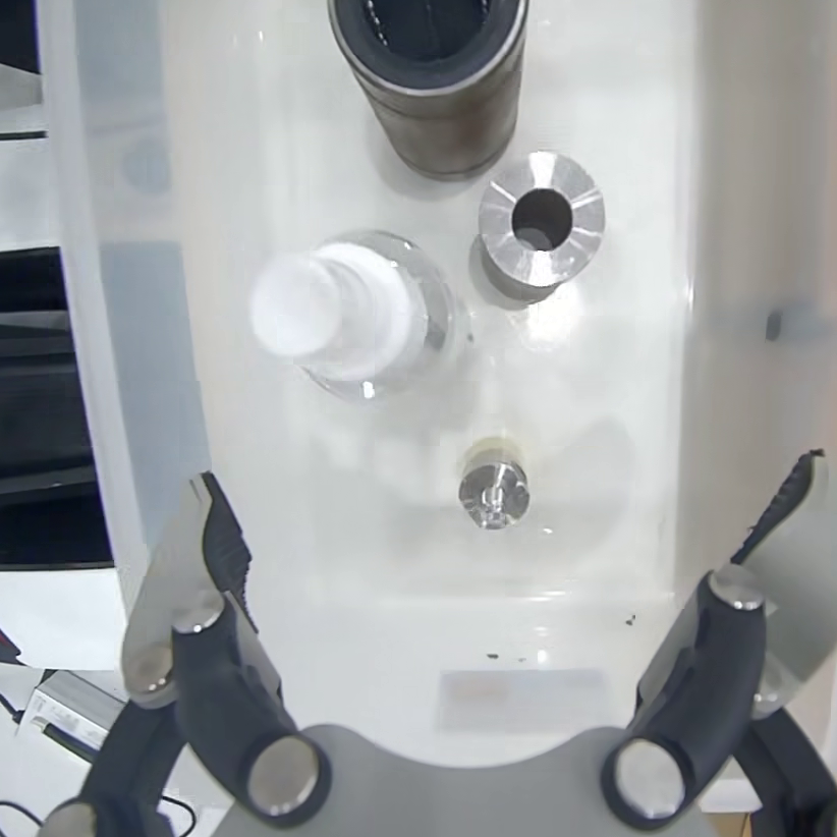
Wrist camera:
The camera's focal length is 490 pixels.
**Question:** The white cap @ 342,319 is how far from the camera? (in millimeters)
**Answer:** 72 millimeters

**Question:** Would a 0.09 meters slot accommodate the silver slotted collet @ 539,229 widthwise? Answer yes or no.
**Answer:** yes

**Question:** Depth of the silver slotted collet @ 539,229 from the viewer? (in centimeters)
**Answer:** 15.8 centimeters

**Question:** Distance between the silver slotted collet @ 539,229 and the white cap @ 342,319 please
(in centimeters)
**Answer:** 10.7 centimeters

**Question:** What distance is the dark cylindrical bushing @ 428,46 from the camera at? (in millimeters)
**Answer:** 152 millimeters

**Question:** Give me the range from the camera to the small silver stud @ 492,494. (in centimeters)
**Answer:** 17.6 centimeters

